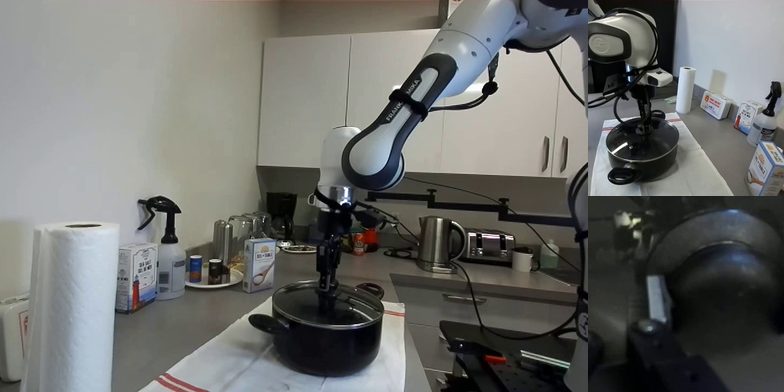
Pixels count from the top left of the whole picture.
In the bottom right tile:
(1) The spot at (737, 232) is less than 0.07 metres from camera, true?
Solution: No.
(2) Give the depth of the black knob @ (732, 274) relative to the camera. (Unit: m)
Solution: Roughly 0.149 metres.
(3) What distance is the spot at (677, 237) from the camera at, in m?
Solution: Roughly 0.160 metres.
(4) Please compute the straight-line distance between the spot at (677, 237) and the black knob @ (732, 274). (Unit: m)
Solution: Roughly 0.026 metres.
